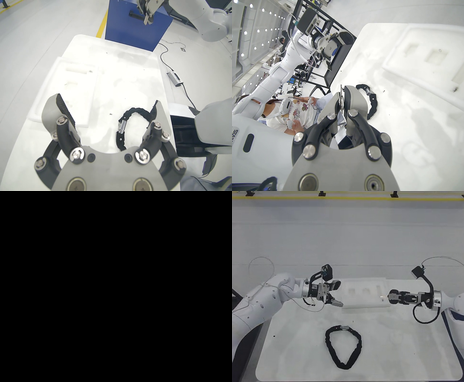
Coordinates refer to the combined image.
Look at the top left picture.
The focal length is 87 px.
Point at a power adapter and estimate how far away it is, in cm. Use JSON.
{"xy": [175, 78], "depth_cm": 139.0}
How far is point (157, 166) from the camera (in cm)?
30.0
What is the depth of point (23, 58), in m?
1.12
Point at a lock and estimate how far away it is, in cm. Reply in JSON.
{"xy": [123, 126], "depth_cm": 31.3}
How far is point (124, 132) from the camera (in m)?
0.32
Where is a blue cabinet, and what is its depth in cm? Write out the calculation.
Location: (137, 32)
Edge pixels: (107, 17), (164, 33)
Size in pixels = √((164 - 107)² + (33 - 17)²) = 59 px
Physical size ≈ 40.1 cm
Depth = focal length × physical size / size in pixels = 87 × 40.1 / 59 = 59.1 cm
